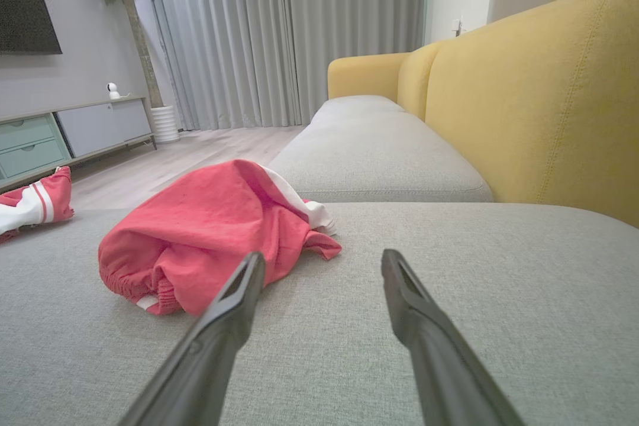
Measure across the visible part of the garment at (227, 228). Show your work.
Physical span ≈ 18.8 cm
Endpoints: (104, 282), (299, 198)
Apparent span = √((299 - 104)² + (282 - 198)²) = 212 px
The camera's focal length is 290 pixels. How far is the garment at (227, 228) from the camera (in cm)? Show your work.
Distance = focal length · physical span / apparent span = 290 · 18.8 / 212 = 25.7 cm
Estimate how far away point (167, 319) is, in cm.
24.1
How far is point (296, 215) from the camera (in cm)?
30.4
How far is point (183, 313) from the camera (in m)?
0.247
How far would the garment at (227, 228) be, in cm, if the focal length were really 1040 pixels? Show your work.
Distance = focal length · physical span / apparent span = 1040 · 18.8 / 212 = 92.2 cm
